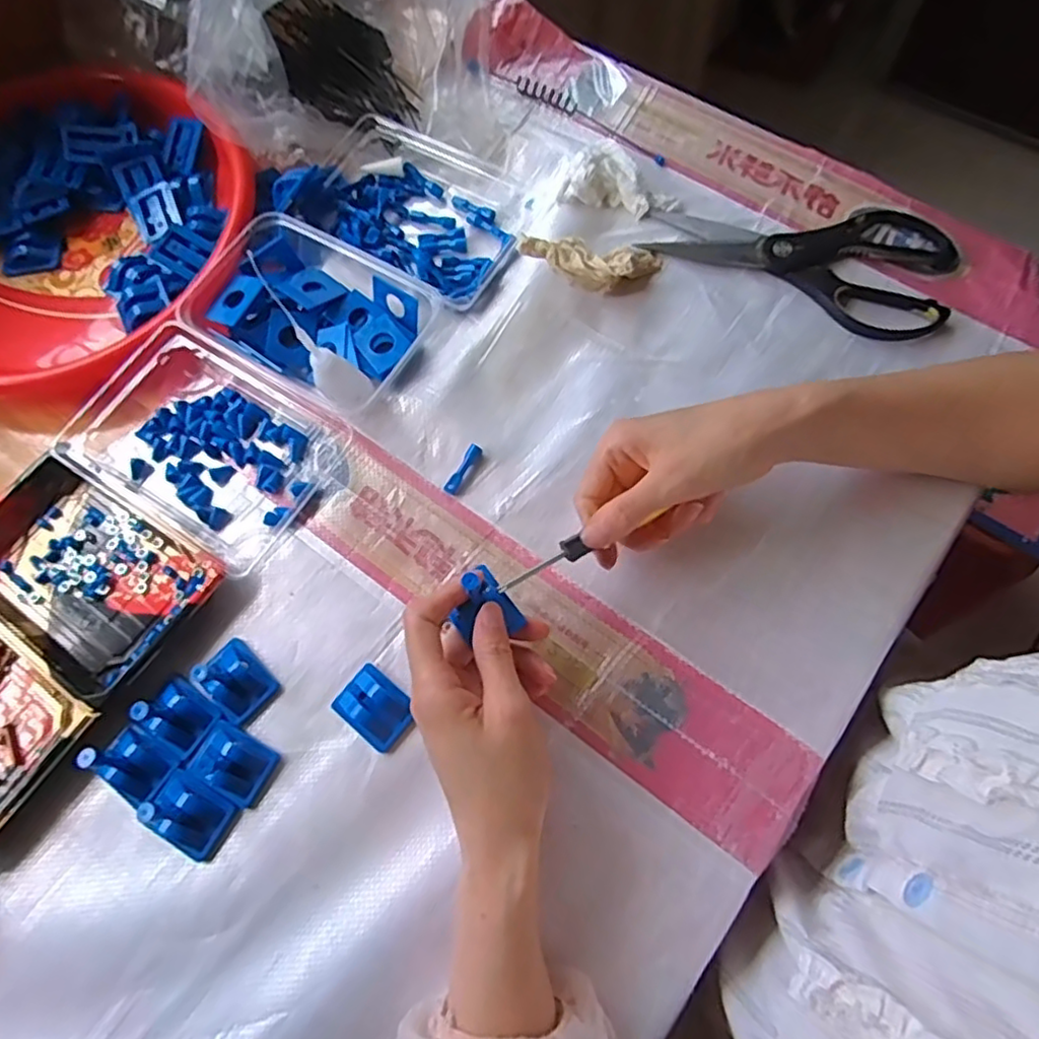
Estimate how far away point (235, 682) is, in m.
0.37
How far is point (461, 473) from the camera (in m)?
0.44
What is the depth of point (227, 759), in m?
0.37
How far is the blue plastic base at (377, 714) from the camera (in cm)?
39.0
